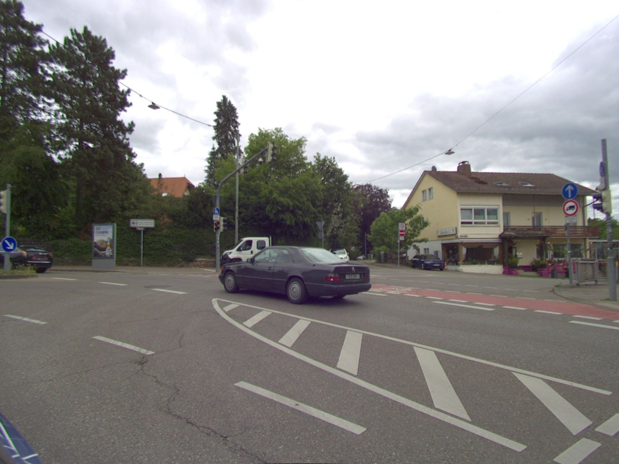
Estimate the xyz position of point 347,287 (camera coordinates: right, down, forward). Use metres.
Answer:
(0.79, 1.13, 8.03)

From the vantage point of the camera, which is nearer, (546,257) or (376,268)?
(376,268)

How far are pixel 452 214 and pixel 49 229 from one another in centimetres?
3238

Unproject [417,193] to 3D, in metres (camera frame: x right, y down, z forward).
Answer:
(12.01, -4.20, 42.92)

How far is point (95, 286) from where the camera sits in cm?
1238

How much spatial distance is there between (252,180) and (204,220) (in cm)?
511

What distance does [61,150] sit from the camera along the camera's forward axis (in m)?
23.7

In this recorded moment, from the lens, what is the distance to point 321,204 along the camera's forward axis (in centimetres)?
3310

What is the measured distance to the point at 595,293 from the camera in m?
12.2

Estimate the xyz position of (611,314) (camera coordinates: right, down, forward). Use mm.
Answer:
(6165, 1648, 7968)

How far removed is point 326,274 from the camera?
27.4 ft

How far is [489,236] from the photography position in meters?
35.5

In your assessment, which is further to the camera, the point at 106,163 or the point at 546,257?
the point at 546,257

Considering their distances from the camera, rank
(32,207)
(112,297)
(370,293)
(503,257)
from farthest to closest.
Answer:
(503,257) → (32,207) → (112,297) → (370,293)

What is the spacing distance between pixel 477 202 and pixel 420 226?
5476 mm

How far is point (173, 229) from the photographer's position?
27.2m

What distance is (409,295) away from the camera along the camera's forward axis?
11.2 m

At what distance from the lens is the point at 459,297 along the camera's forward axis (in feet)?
35.7

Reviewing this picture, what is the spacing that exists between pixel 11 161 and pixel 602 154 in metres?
27.6

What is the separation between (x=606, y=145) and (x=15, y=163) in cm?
2769

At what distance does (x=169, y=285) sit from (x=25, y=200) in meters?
16.7

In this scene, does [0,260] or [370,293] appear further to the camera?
[0,260]

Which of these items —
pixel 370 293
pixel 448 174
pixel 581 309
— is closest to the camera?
pixel 370 293
